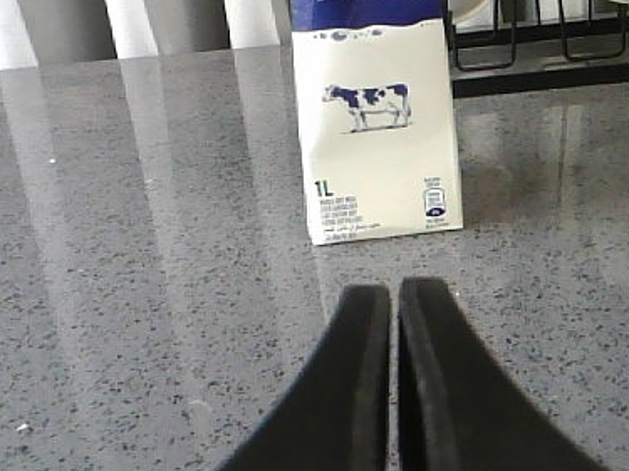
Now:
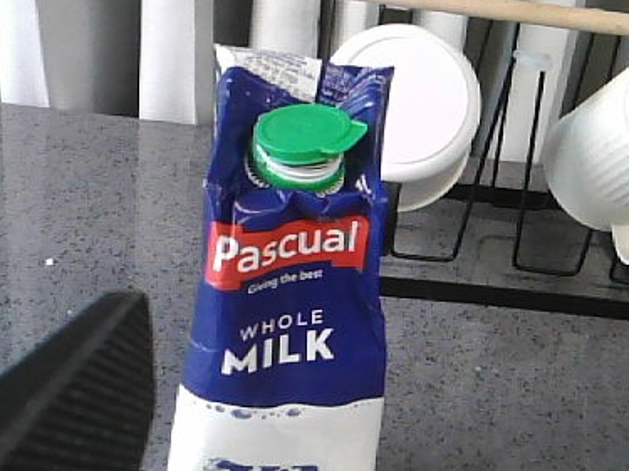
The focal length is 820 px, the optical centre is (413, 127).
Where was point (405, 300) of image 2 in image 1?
[477, 98]
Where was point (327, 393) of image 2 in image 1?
[399, 16]
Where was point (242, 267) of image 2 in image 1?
out of view
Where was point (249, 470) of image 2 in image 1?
[355, 94]
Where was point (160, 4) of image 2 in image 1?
out of view
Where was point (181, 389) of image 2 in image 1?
[294, 36]
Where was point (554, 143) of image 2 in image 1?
out of view
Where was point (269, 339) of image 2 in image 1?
out of view
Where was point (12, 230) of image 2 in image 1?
[150, 114]
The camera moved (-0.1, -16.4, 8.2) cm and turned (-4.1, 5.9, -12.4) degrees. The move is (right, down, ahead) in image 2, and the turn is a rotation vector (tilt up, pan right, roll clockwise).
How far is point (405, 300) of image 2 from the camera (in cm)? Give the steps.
Same point in image 1: (477, 98)
Lens distortion: small
Corrected for the turn = (477, 98) rotated by (4.1, -5.9, 12.4) degrees = (404, 45)
Parallax in y = 45 - 300 = -255 px
Pixels from centre = 45 - 127 = -82 px
Depth = (focal length * move down - pixels from centre * move ahead) / parallax = (820 * (-16.4) - (-82) * 8.2) / (-255) = (-13448 - (-672.4)) / (-255) = -12775.6 / (-255) = 50.1 cm
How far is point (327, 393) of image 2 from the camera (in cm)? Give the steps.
Same point in image 1: (399, 16)
Lens distortion: small
Corrected for the turn = (399, 16) rotated by (4.1, -5.9, 12.4) degrees = (345, -54)
Parallax in y = -54 - 393 = -447 px
Pixels from centre = -54 - 127 = -181 px
Depth = (focal length * move down - pixels from centre * move ahead) / parallax = (820 * (-16.4) - (-181) * 8.2) / (-447) = (-13448 - (-1484.2)) / (-447) = -11963.8 / (-447) = 26.8 cm
